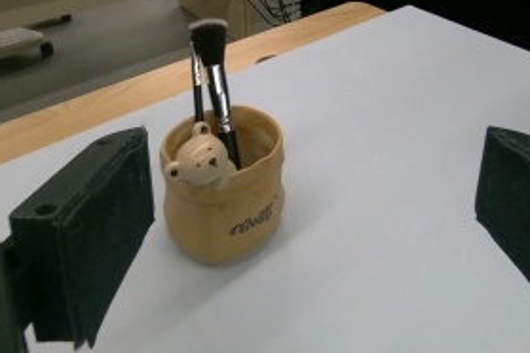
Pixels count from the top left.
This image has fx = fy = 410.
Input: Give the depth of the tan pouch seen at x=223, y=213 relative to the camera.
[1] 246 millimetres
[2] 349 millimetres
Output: [1] 246 millimetres
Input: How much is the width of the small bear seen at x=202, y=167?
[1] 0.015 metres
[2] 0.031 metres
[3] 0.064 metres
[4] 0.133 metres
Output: [2] 0.031 metres
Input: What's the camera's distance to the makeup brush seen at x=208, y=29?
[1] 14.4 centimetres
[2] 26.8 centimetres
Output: [2] 26.8 centimetres
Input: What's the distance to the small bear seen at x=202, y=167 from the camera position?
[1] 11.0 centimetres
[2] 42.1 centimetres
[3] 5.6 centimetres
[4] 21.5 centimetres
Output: [4] 21.5 centimetres
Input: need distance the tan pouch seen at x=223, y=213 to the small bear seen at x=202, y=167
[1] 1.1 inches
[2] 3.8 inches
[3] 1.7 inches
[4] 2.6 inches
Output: [3] 1.7 inches
